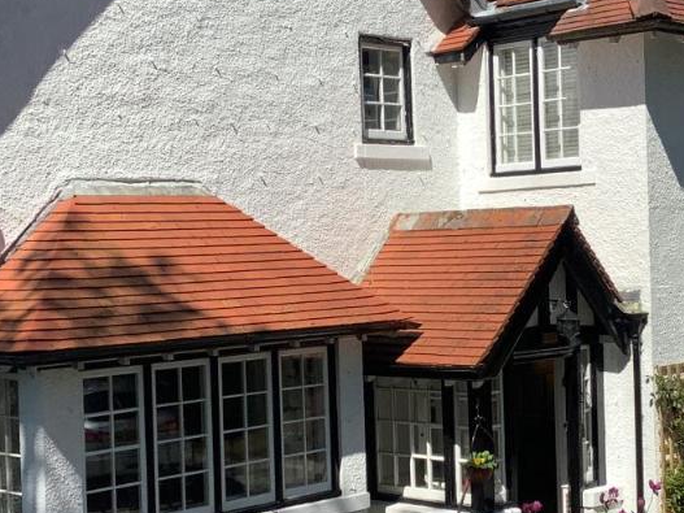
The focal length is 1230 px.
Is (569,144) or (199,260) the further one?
(569,144)

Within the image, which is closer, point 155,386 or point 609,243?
point 155,386

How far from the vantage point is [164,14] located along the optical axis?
12.1 metres

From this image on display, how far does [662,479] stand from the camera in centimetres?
1315

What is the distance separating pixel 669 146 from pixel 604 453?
349cm

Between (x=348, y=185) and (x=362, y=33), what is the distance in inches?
67.4

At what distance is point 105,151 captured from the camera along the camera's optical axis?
38.2ft

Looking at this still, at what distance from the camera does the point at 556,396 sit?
44.0 ft

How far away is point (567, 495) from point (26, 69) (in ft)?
23.4

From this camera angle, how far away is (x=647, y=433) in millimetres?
13210

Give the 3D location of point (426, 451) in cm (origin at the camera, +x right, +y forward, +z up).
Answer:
(87, 1255, -201)

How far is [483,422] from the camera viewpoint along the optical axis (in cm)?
1202

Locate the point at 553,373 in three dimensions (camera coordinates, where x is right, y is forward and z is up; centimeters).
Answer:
(234, 1341, -129)

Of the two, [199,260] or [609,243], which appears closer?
[199,260]

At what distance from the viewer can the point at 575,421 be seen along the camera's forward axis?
13.2 meters

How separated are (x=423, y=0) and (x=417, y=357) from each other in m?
4.70

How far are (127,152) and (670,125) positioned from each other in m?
5.83

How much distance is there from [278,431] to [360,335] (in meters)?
1.21

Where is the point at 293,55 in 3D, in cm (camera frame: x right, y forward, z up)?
(-49, 1306, 211)

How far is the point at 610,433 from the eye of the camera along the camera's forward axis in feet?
43.9

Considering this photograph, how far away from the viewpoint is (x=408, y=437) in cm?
1275
